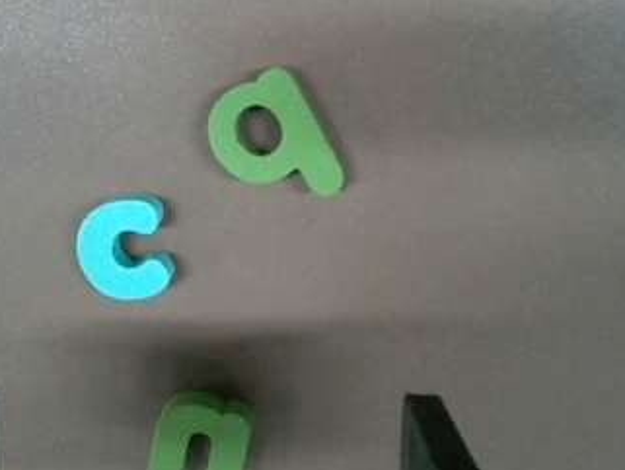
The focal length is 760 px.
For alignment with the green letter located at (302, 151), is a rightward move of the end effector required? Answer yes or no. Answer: Yes
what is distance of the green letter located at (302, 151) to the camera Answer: 7 inches
